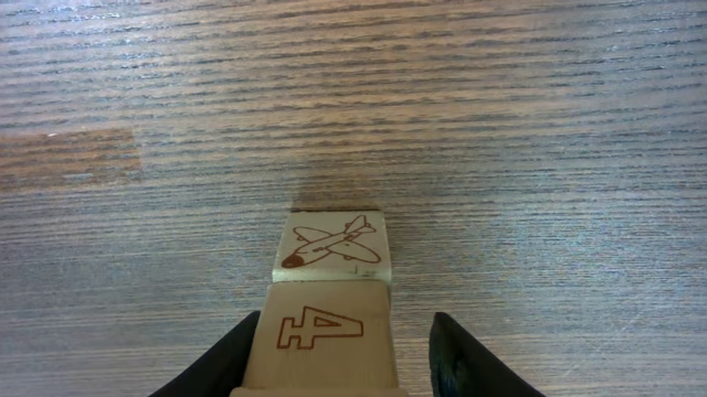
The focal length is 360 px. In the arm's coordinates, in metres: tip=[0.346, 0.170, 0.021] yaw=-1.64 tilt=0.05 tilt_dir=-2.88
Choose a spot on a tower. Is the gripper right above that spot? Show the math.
Tower: pixel (326, 292)
Spot straight below the gripper: (348, 255)
Gap right in the image ≈ -0.006 m
Gap up in the image ≈ 0.016 m (as if seen from straight overhead; perspective puts the point's pixel below the landing spot)
Image right, in the arm's axes = (cos(yaw), sin(yaw)) = (cos(-1.64), sin(-1.64)) = (-0.069, -0.998)
Image up, in the arm's axes = (-sin(yaw), cos(yaw)) = (0.998, -0.069)
Move = gap right × image right + gap up × image up = -0.006 × (-0.069, -0.998) + 0.016 × (0.998, -0.069) = (0.016, 0.005) m
New position = tip + move = (0.346, 0.170) + (0.016, 0.005) = (0.362, 0.175) m
Distance to move = √(0.016² + 0.005²) = 0.017 m
Lined up (within 0.02 m)? 0.017 < 0.02, so yes
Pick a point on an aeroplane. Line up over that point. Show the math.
Aeroplane: pixel (330, 245)
Spot straight below the gripper: (348, 255)
Gap right in the image ≈ -0.005 m
Gap up in the image ≈ 0.019 m
Image right, in the arm's axes = (cos(yaw), sin(yaw)) = (cos(-1.64), sin(-1.64)) = (-0.069, -0.998)
Image up, in the arm's axes = (-sin(yaw), cos(yaw)) = (0.998, -0.069)
Move = gap right × image right + gap up × image up = -0.005 × (-0.069, -0.998) + 0.019 × (0.998, -0.069) = (0.019, 0.004) m
New position = tip + move = (0.346, 0.170) + (0.019, 0.004) = (0.365, 0.174) m
Distance to move = √(0.019² + 0.004²) = 0.019 m
Already lined up (within 0.02 m)? 0.019 < 0.02, so yes
